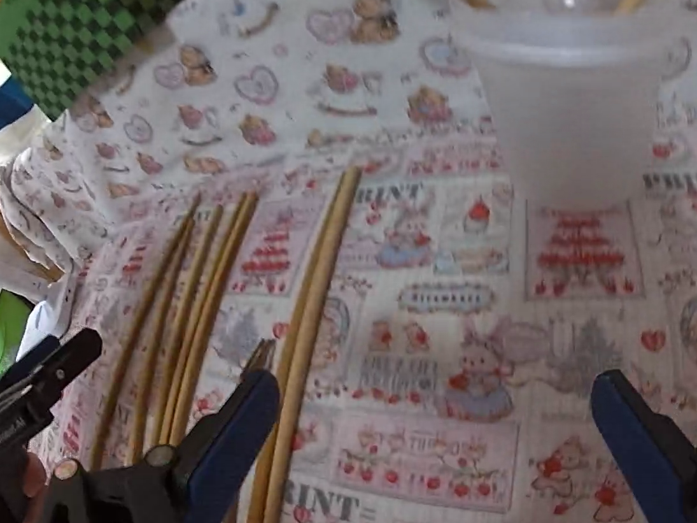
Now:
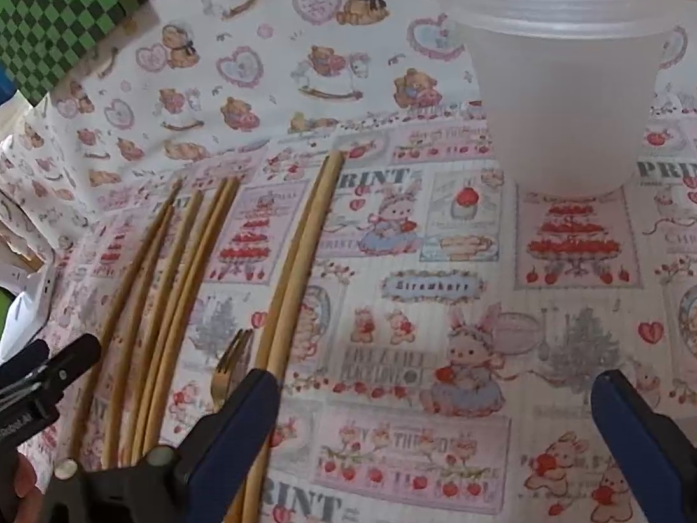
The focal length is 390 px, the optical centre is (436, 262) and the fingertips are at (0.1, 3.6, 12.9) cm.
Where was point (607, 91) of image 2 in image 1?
[610, 111]
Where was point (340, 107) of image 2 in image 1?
[356, 124]
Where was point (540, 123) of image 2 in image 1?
[546, 143]
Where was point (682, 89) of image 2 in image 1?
[687, 99]
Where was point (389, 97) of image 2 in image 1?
[403, 113]
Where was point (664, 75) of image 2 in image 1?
[669, 86]
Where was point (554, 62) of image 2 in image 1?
[559, 86]
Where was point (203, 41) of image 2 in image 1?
[220, 60]
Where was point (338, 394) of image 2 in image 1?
[356, 400]
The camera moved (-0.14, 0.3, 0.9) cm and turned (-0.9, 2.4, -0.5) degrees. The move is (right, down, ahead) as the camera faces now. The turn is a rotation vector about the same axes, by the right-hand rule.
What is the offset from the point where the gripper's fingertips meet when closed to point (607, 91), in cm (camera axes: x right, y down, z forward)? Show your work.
In image 1: (610, 111)
Lens distortion: too large to triangulate
Estimated depth ≈ 11.9 cm
Right of the camera ≈ 6.1 cm
Down from the camera ≈ -6.1 cm
From the fingertips = (right, down, depth) − fingertips = (6.1, -6.1, 11.9) − (0.1, 3.6, 12.9) = (6.0, -9.7, -1.0) cm
Would the fingertips close on that exact spot? no
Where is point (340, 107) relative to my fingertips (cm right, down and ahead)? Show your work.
In image 1: (356, 124)
Lens distortion: too large to triangulate
Estimated depth ≈ 24.0 cm
Right of the camera ≈ -6.4 cm
Down from the camera ≈ -10.3 cm
From the fingertips = (right, down, depth) − fingertips = (-6.4, -10.3, 24.0) − (0.1, 3.6, 12.9) = (-6.5, -13.9, 11.1) cm
Would the fingertips close on that exact spot? no
